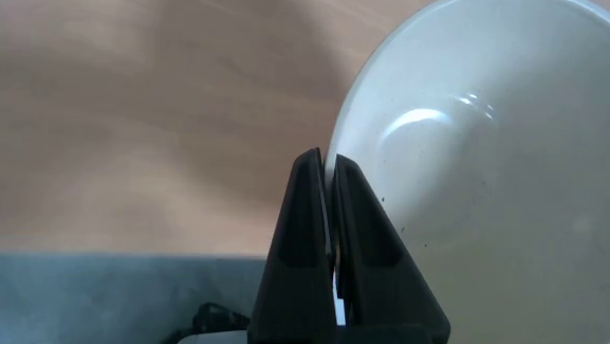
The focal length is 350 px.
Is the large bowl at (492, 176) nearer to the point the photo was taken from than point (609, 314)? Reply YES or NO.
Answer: NO
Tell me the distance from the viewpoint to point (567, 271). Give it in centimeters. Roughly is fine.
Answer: 15 cm
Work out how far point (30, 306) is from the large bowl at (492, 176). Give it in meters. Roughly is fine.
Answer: 0.91 m
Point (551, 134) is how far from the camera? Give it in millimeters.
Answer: 157 mm
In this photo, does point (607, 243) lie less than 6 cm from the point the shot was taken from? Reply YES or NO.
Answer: NO
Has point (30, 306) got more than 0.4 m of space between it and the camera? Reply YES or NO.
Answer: YES
